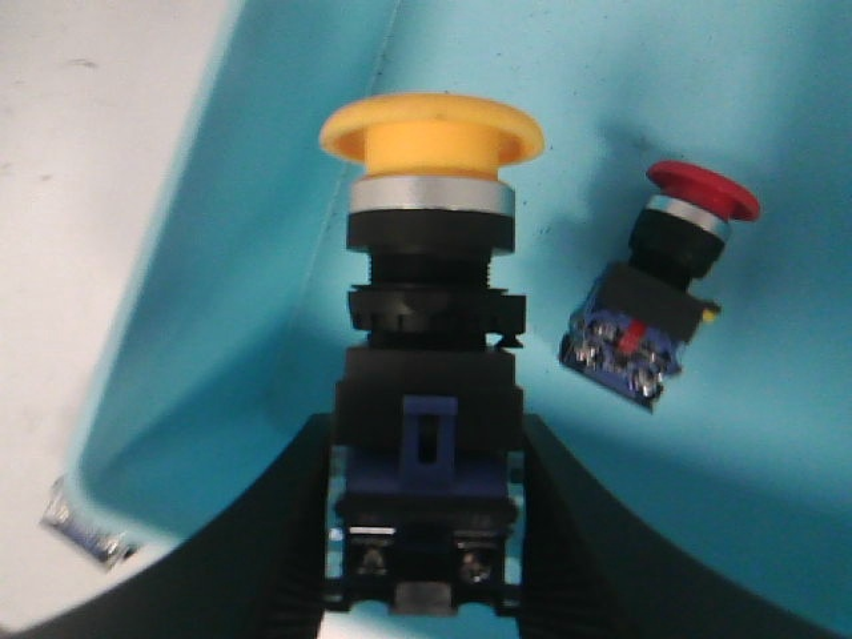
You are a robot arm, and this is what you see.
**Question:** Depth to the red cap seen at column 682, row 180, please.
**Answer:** 22.1 centimeters

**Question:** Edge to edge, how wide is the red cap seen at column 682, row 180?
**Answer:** 1.2 centimeters

